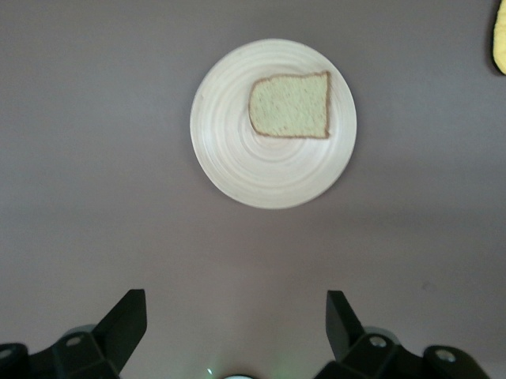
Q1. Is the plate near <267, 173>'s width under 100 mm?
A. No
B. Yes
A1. A. No

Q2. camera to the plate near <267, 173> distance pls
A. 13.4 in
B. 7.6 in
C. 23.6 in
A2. C. 23.6 in

